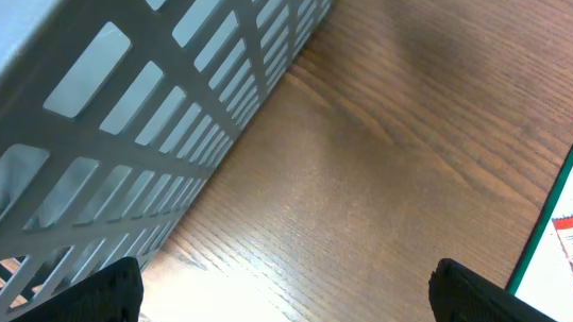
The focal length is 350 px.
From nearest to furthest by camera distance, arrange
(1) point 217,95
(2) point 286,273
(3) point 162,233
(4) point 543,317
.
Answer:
(4) point 543,317 < (1) point 217,95 < (3) point 162,233 < (2) point 286,273

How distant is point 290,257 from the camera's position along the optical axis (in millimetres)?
302

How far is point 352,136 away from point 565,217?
0.615ft

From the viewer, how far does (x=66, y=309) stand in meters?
0.07

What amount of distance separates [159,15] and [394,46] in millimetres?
265

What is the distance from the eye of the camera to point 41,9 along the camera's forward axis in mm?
76

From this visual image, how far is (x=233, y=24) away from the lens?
0.16m

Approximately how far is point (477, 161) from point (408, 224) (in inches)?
3.29

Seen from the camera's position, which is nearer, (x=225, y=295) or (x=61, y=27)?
(x=61, y=27)

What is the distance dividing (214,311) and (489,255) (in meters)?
0.24

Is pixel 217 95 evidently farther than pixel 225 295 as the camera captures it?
No

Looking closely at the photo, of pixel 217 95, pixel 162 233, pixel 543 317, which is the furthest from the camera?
pixel 162 233

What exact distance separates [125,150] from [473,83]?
301 mm

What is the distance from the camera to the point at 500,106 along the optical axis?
1.016 ft

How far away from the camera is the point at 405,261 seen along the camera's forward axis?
0.29 metres

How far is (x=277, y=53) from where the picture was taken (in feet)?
0.83

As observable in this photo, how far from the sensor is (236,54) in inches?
7.39

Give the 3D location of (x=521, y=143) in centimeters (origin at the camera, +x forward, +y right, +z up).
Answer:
(30.3, 20.7, 1.5)

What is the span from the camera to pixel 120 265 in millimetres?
89

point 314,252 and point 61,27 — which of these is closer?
point 61,27

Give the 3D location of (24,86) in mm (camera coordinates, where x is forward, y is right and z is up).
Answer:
(82, -64, 18)

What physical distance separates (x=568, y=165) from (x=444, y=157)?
0.10m

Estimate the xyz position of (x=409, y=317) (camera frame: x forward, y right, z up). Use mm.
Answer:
(289, 103, -130)
